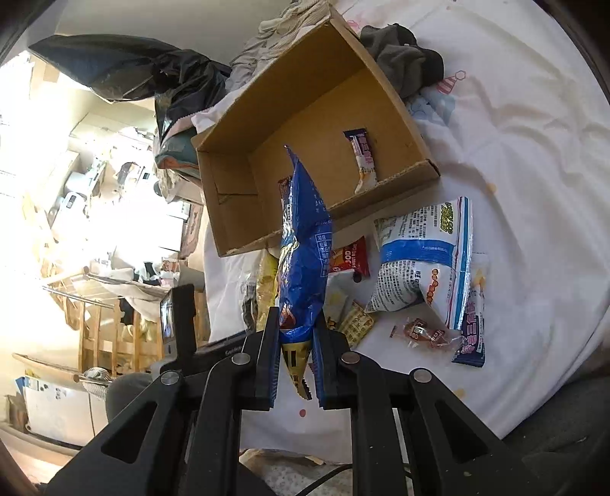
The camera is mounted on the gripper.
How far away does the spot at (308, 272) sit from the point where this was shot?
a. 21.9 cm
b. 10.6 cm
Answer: b
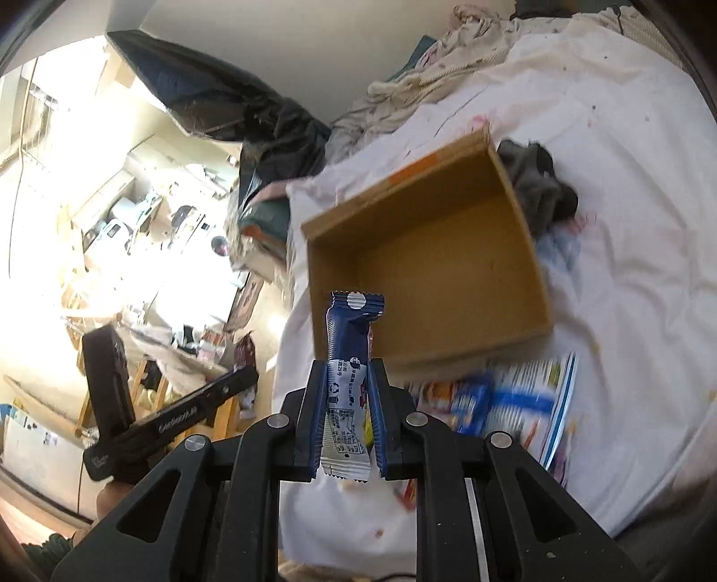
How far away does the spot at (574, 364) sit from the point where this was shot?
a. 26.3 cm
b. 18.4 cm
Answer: b
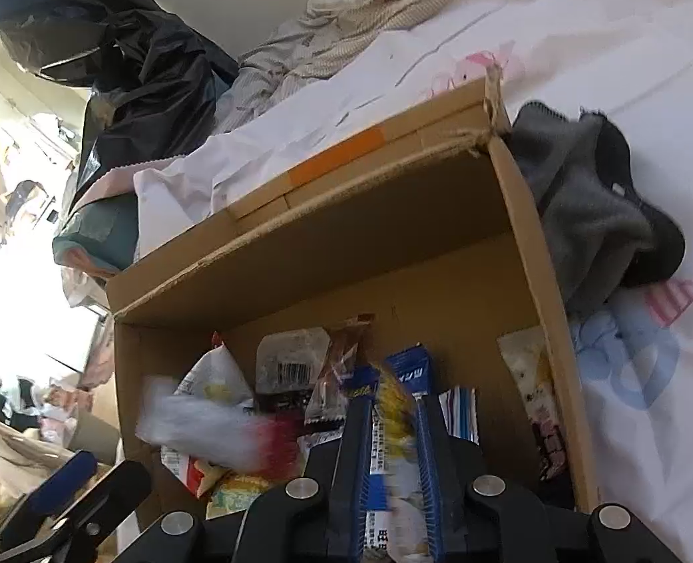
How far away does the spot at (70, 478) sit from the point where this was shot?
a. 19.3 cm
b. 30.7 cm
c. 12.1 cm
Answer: a
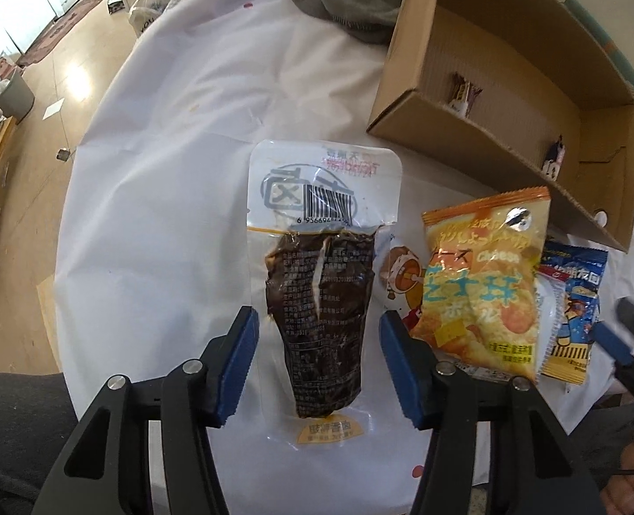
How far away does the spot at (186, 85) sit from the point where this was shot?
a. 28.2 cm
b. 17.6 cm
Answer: b
